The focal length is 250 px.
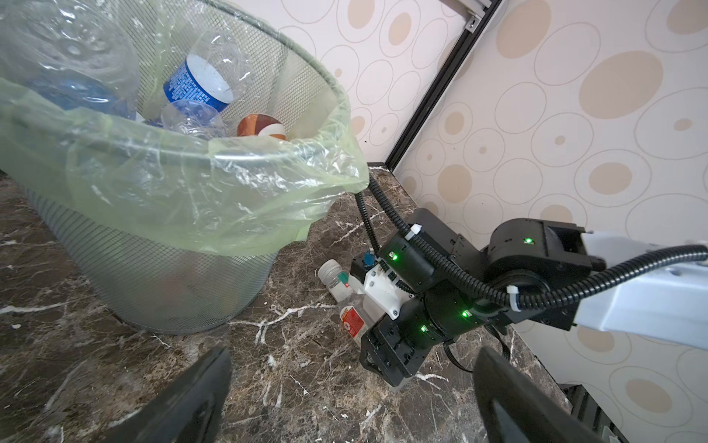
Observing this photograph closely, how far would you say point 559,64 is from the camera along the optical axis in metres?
0.514

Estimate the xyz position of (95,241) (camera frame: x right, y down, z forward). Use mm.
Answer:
(-183, 13, 177)

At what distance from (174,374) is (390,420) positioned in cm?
28.4

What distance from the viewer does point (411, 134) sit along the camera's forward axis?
30.95 inches

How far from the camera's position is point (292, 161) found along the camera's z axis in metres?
0.144

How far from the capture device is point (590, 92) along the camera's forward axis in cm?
48.5

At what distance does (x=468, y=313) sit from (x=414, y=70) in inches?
23.93

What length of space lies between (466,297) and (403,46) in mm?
560

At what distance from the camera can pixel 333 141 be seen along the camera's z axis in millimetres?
169

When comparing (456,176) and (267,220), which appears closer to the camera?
(267,220)

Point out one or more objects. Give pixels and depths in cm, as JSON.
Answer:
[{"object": "pale cap", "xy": [329, 270], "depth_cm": 42.7}]

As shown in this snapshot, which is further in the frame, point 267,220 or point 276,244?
point 276,244

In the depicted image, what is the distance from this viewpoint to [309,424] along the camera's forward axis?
307mm

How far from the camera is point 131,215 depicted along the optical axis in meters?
0.121

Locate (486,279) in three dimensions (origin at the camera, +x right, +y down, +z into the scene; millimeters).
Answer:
(119, 47, 217)

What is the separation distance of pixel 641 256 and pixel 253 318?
403mm

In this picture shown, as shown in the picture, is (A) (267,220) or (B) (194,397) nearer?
(B) (194,397)

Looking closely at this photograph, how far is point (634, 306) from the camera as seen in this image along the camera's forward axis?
0.168 metres
